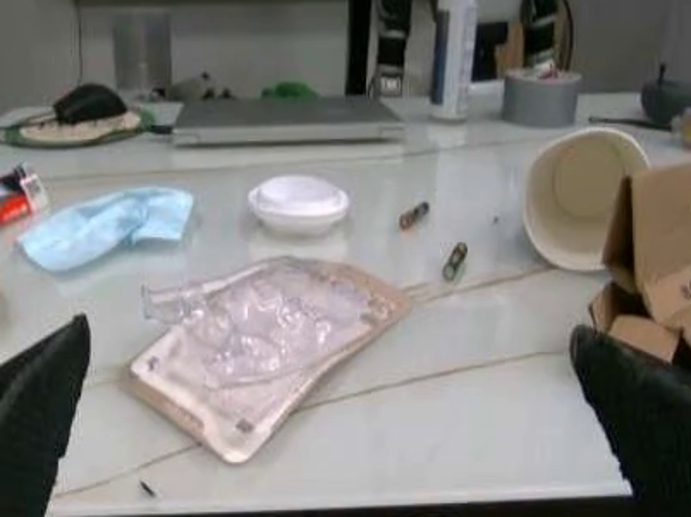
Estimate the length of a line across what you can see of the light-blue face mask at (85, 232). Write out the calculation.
Physical size ~ 14.8 cm
Edges: (22, 250), (191, 204)
Size in the image = sqrt((191 - 22)**2 + (250 - 204)**2) = 175 px
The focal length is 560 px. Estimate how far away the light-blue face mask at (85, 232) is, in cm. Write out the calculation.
Depth = focal length * physical size / size in the image = 560 * 14.8 / 175 = 47.4 cm
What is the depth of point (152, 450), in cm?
28.6
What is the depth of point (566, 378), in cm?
32.7
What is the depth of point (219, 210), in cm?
54.4
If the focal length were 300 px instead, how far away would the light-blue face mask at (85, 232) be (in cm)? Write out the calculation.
Depth = focal length * physical size / size in the image = 300 * 14.8 / 175 = 25.4 cm
